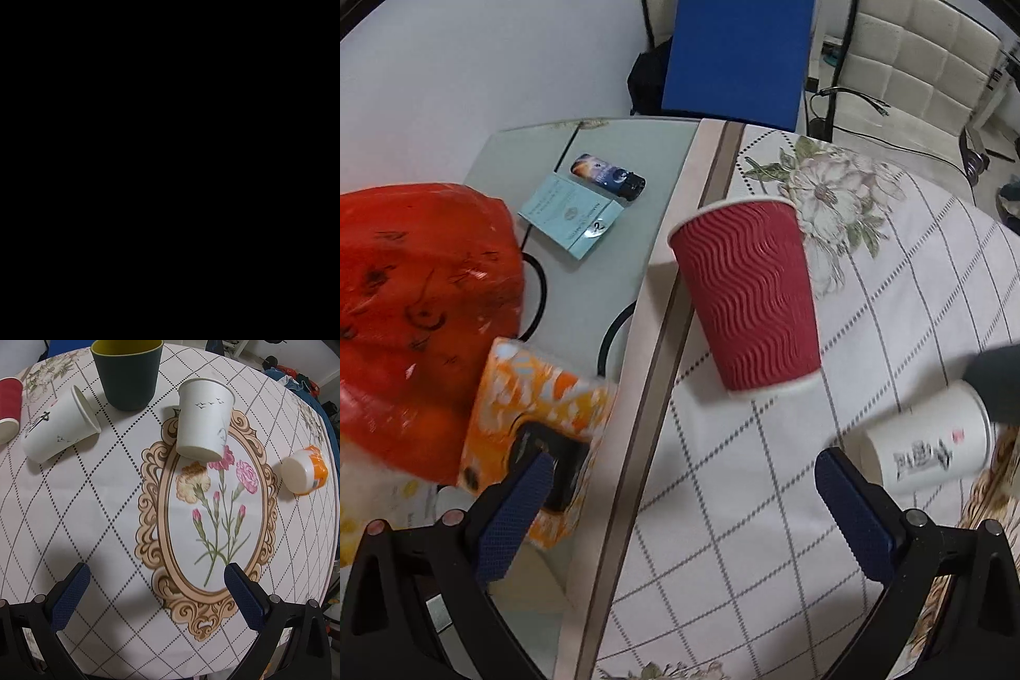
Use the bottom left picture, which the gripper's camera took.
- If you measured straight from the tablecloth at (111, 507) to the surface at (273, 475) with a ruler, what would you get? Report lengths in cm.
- 24.6 cm.
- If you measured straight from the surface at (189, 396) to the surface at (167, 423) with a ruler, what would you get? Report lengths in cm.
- 5.6 cm.
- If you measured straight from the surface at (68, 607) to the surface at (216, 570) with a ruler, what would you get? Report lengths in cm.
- 18.0 cm.
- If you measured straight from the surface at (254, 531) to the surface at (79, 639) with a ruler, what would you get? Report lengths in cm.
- 31.4 cm.
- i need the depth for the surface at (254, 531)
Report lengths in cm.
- 21.0 cm.
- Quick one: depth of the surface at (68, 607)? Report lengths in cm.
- 6.4 cm.
